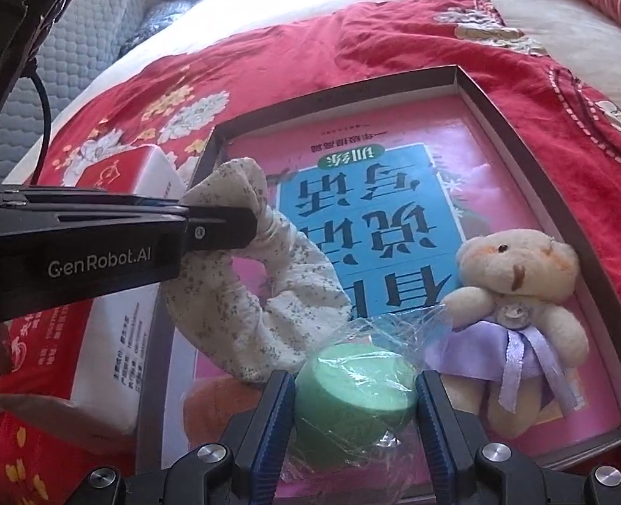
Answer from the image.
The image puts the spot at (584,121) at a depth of 221 mm.
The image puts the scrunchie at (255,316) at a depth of 165 mm.
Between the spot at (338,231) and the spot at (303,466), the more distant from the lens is the spot at (338,231).
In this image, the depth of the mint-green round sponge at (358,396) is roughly 106 mm.
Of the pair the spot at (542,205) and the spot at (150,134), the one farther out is the spot at (150,134).
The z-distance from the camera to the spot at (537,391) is 109 mm.
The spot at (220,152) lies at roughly 324 mm from the camera.
